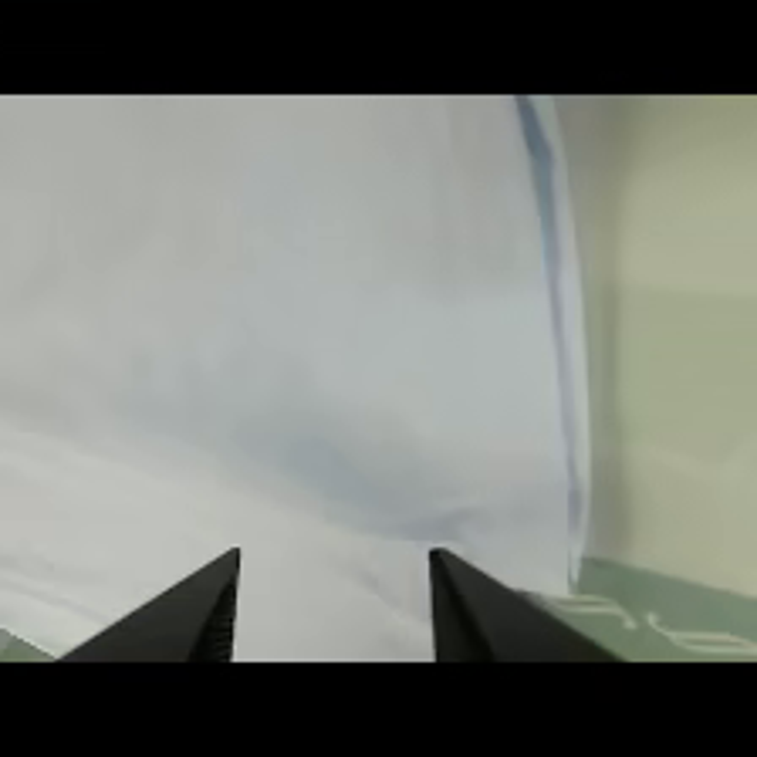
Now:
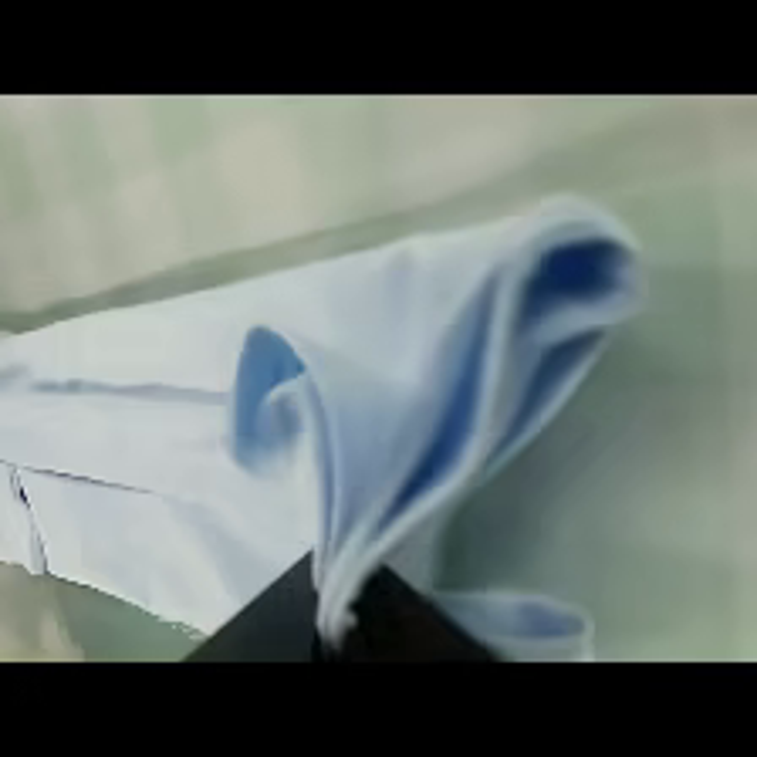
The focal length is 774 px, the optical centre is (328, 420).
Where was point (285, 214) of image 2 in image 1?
out of view
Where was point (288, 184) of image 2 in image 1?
out of view
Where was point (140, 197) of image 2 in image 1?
out of view
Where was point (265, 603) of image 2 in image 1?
on the gripper
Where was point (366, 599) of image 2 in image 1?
on the gripper
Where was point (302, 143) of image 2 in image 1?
out of view
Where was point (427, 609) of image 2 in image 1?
on the gripper
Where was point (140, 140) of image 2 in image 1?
out of view
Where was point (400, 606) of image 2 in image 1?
on the gripper
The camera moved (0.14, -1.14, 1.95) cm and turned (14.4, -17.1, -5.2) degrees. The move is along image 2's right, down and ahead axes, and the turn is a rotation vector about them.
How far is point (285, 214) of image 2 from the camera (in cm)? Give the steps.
Match in image 1: out of view, so can't triangulate
Estimated depth ≈ 24.7 cm
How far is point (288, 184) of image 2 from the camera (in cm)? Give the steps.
Match in image 1: out of view, so can't triangulate
Estimated depth ≈ 24.1 cm
